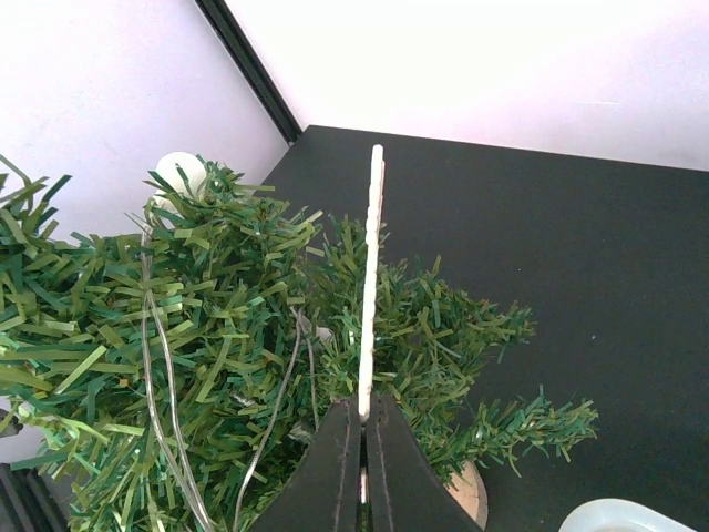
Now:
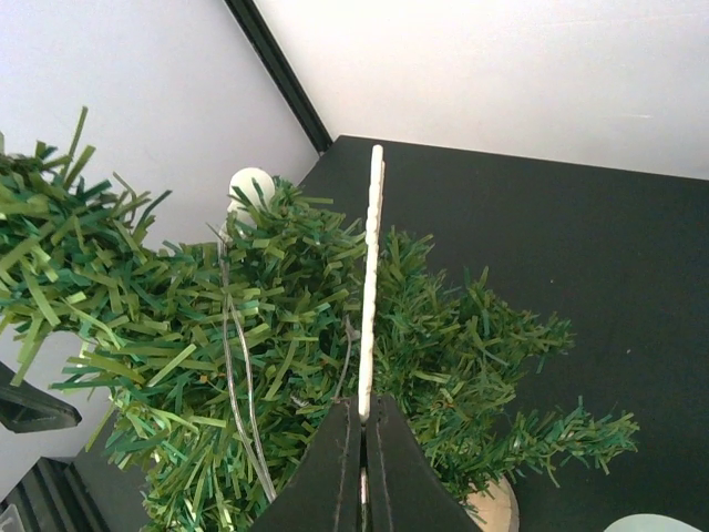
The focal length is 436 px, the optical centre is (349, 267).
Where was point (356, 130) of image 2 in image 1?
[327, 120]
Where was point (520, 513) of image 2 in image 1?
[488, 502]
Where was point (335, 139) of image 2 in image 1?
[304, 129]
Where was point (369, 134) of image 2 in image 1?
[340, 124]
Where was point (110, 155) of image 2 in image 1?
[61, 146]
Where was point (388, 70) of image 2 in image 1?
[355, 57]
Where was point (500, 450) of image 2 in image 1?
[462, 442]
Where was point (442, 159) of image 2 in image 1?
[412, 148]
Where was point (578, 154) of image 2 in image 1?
[546, 142]
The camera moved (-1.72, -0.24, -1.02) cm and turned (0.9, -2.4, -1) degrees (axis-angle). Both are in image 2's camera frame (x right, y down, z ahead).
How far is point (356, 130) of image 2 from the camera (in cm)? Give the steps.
In image 1: (327, 120)
Lens distortion: small
With the camera's turn undone = (327, 120) rotated by (-0.9, 2.4, 1) degrees = (348, 128)
Parallax in x = 348 - 356 = -8 px, too small to triangulate
Depth ≈ 82.0 cm
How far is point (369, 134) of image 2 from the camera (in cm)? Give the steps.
In image 1: (340, 124)
Lens distortion: small
With the camera's turn undone = (340, 124) rotated by (-0.9, 2.4, 1) degrees = (361, 132)
Parallax in x = 361 - 369 = -8 px, too small to triangulate
Depth ≈ 80.2 cm
